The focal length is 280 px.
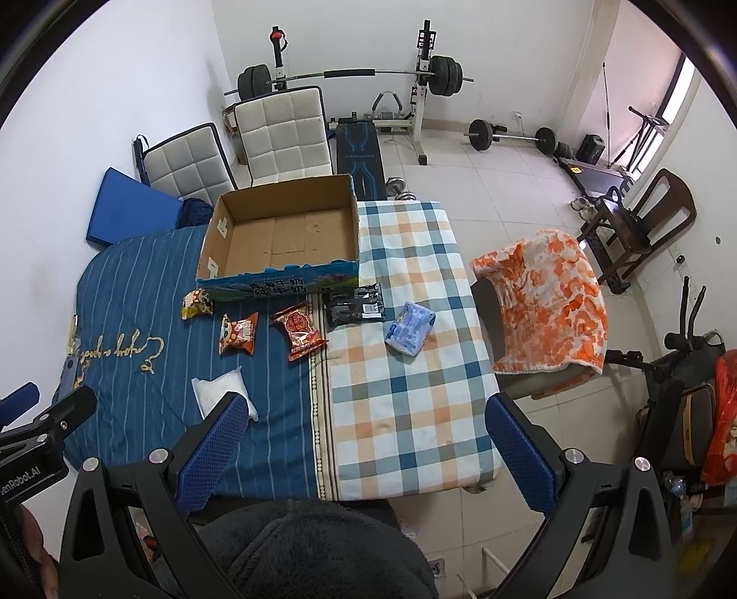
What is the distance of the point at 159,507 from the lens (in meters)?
0.05

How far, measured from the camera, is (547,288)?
0.60 m

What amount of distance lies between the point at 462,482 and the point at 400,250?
52.4 cm

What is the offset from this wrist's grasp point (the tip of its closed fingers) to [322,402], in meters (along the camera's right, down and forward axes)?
(-0.084, 0.135, 0.386)

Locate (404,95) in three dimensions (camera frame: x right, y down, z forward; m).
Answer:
(0.310, -1.753, 1.783)

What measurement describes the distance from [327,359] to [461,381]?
26.9cm

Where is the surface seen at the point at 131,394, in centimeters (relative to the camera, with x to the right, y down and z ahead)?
(-57.5, 20.2, 49.8)

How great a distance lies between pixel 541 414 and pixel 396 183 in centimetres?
158.3

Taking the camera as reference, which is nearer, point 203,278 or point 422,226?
point 203,278

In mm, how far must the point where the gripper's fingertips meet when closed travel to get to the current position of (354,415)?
408

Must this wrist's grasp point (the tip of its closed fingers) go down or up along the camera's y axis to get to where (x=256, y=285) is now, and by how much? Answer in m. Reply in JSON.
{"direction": "up", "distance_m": 0.090}

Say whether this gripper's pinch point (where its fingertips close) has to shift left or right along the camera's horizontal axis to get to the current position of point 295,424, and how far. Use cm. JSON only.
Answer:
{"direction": "left", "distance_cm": 13.5}

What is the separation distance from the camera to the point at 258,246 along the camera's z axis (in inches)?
26.26

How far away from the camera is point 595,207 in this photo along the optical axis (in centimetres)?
169.1

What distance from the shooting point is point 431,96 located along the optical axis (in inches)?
73.14

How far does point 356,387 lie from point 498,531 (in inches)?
45.44

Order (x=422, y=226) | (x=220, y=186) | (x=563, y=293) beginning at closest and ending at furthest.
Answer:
(x=563, y=293) → (x=422, y=226) → (x=220, y=186)

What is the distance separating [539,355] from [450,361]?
269 mm

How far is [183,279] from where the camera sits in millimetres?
632

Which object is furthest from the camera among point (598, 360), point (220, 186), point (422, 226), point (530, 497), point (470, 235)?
point (470, 235)

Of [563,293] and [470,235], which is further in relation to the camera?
[470,235]

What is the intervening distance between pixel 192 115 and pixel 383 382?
1.87 metres

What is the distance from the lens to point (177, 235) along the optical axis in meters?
0.70

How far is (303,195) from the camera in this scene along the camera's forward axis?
652mm

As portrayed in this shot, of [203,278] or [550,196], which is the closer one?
[203,278]

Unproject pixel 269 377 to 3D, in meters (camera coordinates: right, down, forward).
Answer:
(-0.192, 0.129, 0.535)

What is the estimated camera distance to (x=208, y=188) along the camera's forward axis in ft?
3.54
